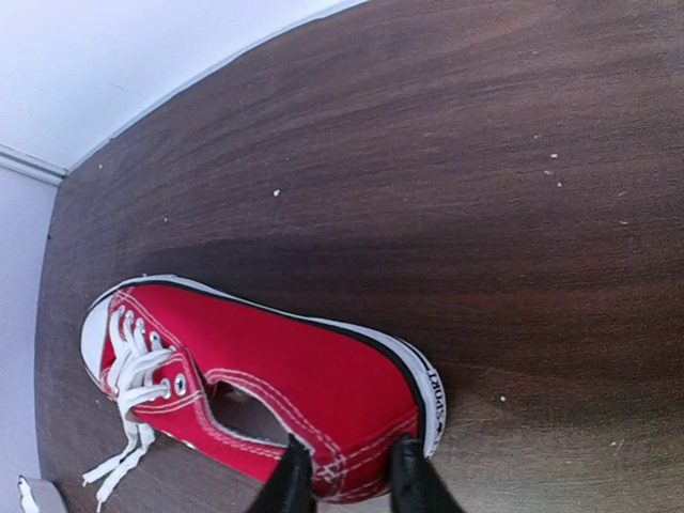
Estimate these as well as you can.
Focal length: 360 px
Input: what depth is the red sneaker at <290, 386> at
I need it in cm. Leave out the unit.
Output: 10
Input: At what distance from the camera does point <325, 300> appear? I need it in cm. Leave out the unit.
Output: 17
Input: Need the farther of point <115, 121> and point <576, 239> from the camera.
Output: point <115, 121>
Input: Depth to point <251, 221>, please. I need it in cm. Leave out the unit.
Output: 20
